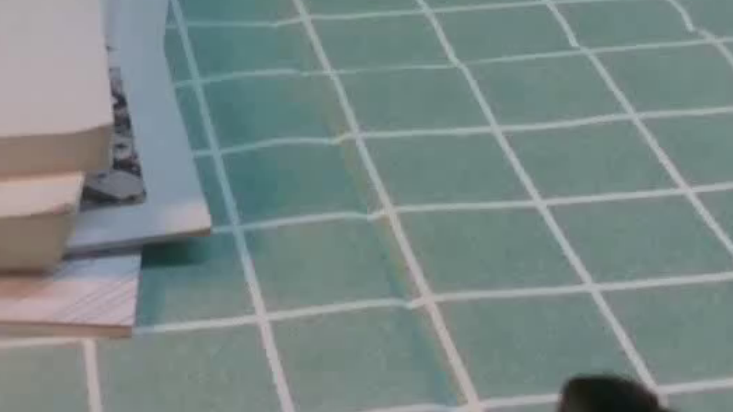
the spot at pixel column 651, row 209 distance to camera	365 millimeters
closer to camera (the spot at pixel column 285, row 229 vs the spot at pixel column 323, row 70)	the spot at pixel column 285, row 229
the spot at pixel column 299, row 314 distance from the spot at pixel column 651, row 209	108 millimeters
